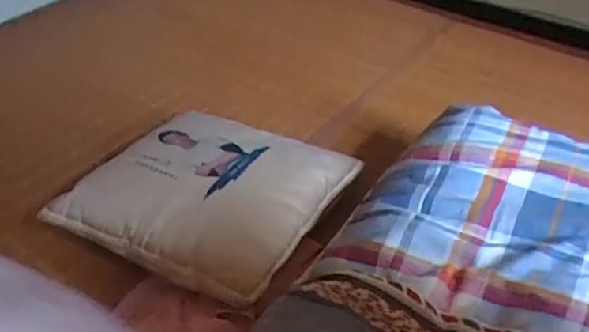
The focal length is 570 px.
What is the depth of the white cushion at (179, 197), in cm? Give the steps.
Endpoints: (38, 217), (361, 162)
Actual span: about 49.1 cm
Span in pixels = sqrt((361 - 38)^2 + (217 - 162)^2) = 328 px
Depth = focal length * actual span / span in pixels = 570 * 49.1 / 328 = 85.3 cm
